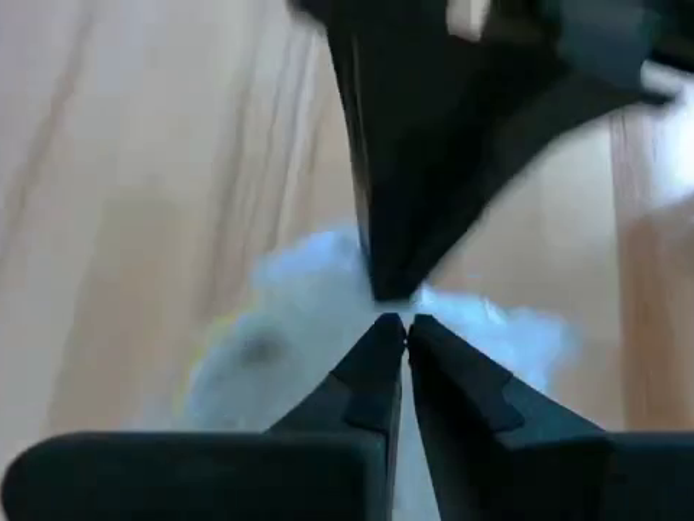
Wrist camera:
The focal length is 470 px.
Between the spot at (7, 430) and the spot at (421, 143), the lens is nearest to the spot at (421, 143).
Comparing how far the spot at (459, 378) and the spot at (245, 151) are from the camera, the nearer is the spot at (459, 378).
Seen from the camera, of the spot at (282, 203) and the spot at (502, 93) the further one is the spot at (282, 203).
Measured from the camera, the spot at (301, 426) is 60 mm away.
